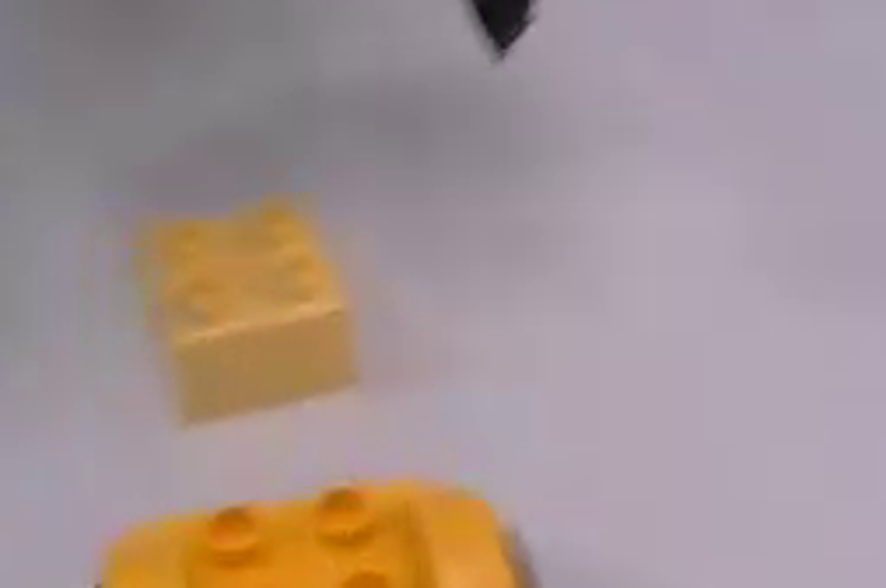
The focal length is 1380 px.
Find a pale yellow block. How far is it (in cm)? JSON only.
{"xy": [243, 288], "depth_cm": 24.2}
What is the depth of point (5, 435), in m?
0.247
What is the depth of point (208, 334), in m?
0.235
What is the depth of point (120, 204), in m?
0.293
